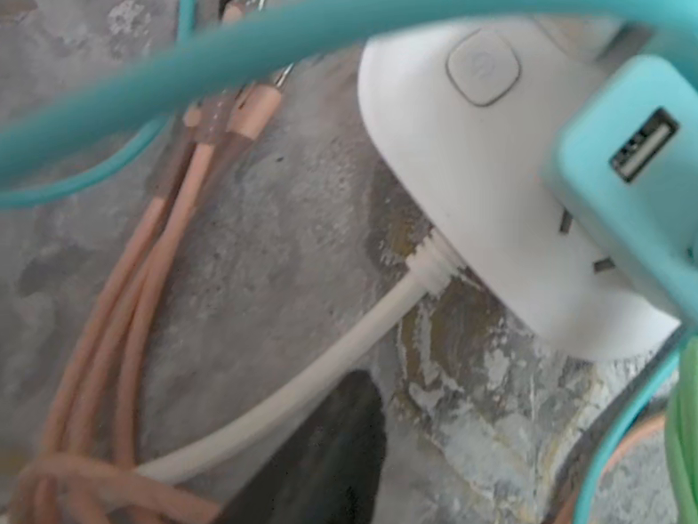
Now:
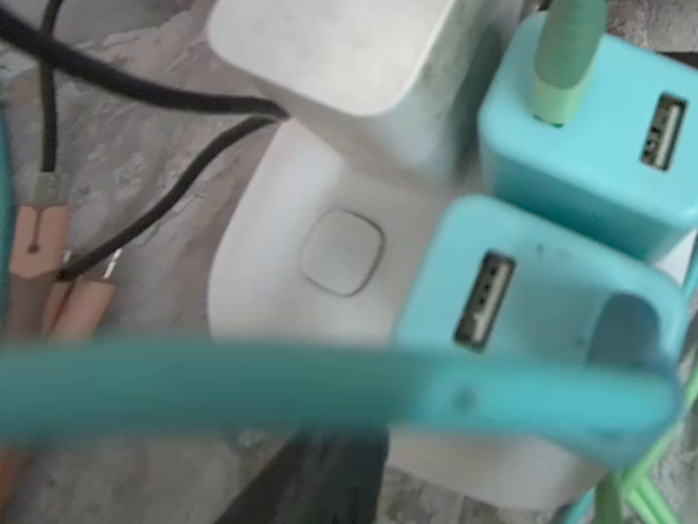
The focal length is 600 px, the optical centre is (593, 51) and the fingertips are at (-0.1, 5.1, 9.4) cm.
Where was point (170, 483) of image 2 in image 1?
[318, 280]
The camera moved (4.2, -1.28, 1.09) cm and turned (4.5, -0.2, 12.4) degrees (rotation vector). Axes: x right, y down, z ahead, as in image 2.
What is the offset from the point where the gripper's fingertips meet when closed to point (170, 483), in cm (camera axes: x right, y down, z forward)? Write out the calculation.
In image 1: (318, 280)
Lens distortion: small
Corrected for the turn = (318, 280) rotated by (-4.5, 0.2, -12.4) degrees = (373, 391)
Disparity in x = 373 - 170 = 203 px
Pixels from centre = 373 - 593 = -220 px
Depth = (focal length * move right - pixels from centre * move ahead) / disparity = (600 * 4.2 - (-220) * 1.09) / 203 = (2520 - (-239.8)) / 203 = 2759.8 / 203 = 13.6 cm
Right of the camera ≈ -9.6 cm
Down from the camera ≈ 9.2 cm
Offset = (right, down, depth) - fingertips = (-9.6, 9.2, 13.6) - (-0.1, 5.1, 9.4) = (-9.5, 4.1, 4.2) cm
Between the fingers? no
